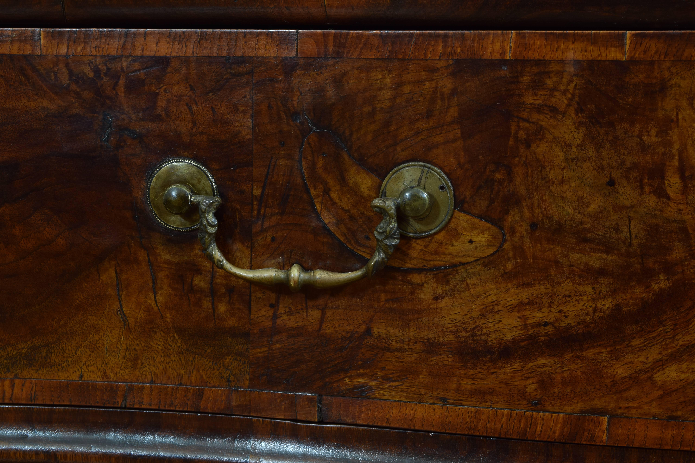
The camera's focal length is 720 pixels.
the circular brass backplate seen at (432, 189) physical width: 3.2 centimetres
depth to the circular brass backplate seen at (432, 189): 30.6 centimetres
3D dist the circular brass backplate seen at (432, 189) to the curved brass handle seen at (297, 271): 6.8 centimetres
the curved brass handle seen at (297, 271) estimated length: 8.0 centimetres
